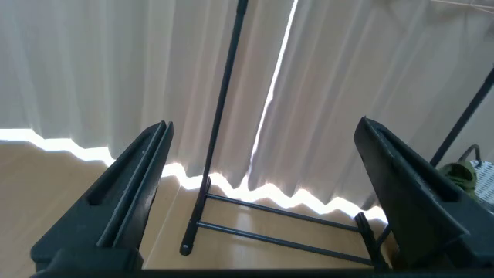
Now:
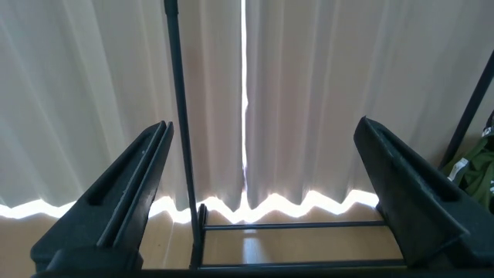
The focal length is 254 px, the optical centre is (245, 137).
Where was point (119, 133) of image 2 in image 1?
[159, 97]
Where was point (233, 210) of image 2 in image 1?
[233, 187]
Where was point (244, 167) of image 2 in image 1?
[252, 153]
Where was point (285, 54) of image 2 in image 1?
[312, 67]
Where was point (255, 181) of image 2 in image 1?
[259, 167]
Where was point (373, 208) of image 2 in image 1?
[351, 216]
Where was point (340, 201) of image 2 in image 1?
[325, 203]
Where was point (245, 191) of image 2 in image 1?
[247, 174]
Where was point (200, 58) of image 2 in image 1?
[243, 53]
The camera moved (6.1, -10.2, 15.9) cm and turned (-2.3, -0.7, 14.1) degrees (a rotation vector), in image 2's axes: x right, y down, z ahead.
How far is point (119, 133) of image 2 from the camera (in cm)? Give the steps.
In image 1: (159, 97)
Lens distortion: small
Corrected for the turn = (159, 97) rotated by (2.3, 0.7, -14.1) degrees = (154, 109)
Parallax in x = 154 - 119 = 35 px
Pixels from centre = 154 - 245 = -91 px
Depth = (focal length * move right - pixels from centre * move ahead) / parallax = (254 * 6.1 - (-91) * 15.9) / 35 = (1549.4 - (-1446.9)) / 35 = 2996.3 / 35 = 85.6 cm
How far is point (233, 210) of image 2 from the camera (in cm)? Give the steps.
In image 1: (233, 187)
Lens distortion: small
Corrected for the turn = (233, 187) rotated by (2.3, 0.7, -14.1) degrees = (247, 178)
Parallax in y = 178 - 210 = -32 px
Pixels from centre = 178 - 137 = 41 px
Depth = (focal length * move down - pixels from centre * move ahead) / parallax = (254 * (-10.2) - 41 * 15.9) / (-32) = (-2590.8 - 651.9) / (-32) = -3242.7 / (-32) = 101.3 cm
